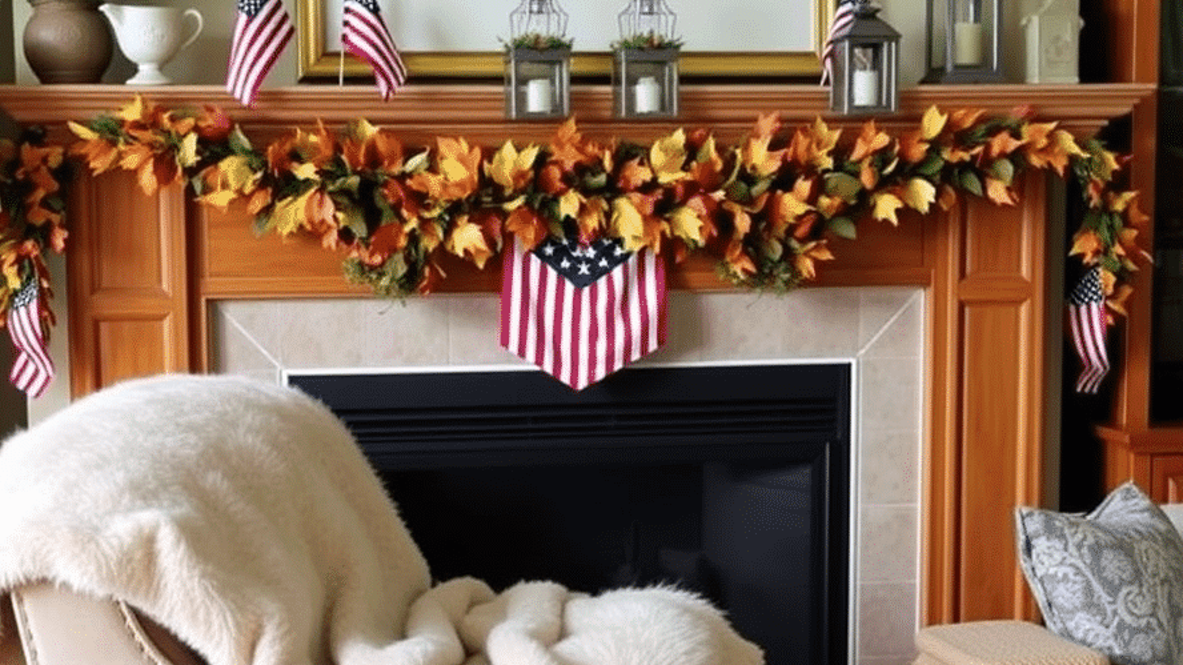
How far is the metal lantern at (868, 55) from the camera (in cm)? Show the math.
Opposite edges: (867, 8), (864, 113)
Real size: about 19.4 cm
Size in pixels = sqrt((867 - 864)^2 + (113 - 8)^2) = 105 px
Focal length: about 2010 px
Distance = focal length * real size / size in pixels = 2010 * 19.4 / 105 = 371.4 cm
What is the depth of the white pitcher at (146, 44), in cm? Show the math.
Opposite edges: (101, 12), (200, 12)
Real size: about 17.7 cm
Size in pixels = 200 - 101 = 99 px
Distance = focal length * real size / size in pixels = 2010 * 17.7 / 99 = 359.4 cm
